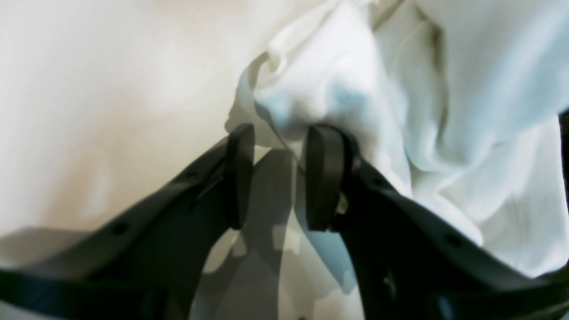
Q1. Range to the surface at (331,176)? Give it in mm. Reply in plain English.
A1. The surface at (331,176) is at a depth of 87 mm.

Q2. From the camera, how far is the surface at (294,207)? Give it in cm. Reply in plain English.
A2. The camera sees the surface at (294,207) at a depth of 13.3 cm.

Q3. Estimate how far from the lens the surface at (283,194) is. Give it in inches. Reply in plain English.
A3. The z-distance from the camera to the surface at (283,194) is 5.2 in.

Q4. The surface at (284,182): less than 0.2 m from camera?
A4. Yes.

